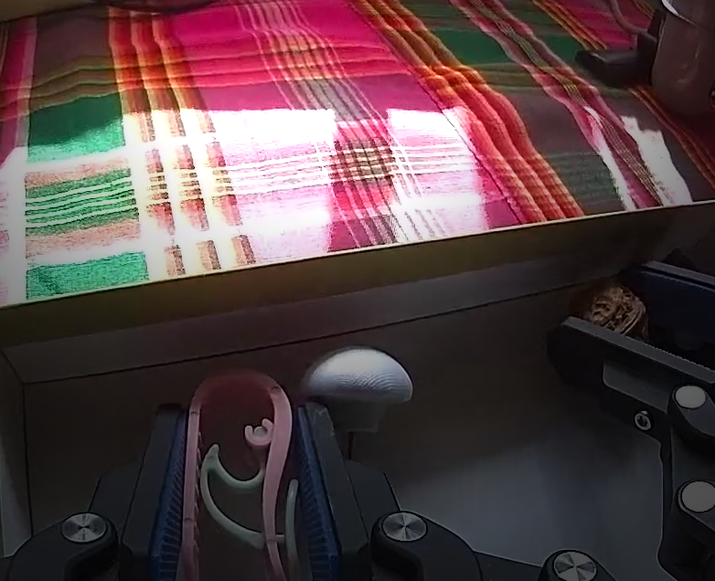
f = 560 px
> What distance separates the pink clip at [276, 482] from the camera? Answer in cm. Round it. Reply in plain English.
11 cm from the camera.
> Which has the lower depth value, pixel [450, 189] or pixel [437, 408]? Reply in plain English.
Pixel [437, 408] sits closer.
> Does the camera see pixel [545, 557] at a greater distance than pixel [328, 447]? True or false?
True.
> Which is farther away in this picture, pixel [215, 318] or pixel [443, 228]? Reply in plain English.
Looks like pixel [443, 228].
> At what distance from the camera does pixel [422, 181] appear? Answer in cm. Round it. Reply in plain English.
I'd say 20 cm.
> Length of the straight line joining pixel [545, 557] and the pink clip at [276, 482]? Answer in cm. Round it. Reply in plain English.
Best guess: 7 cm.
